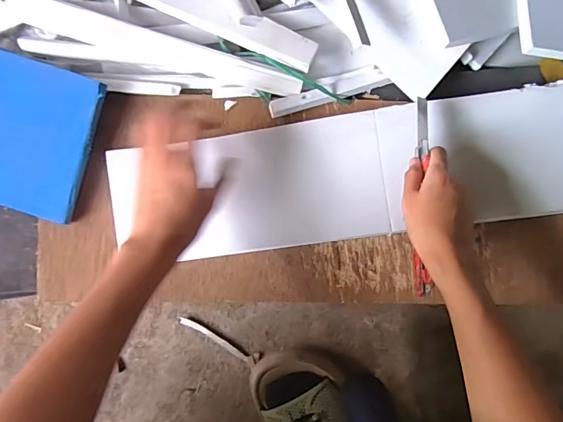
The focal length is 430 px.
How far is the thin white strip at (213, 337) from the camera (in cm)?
52.9
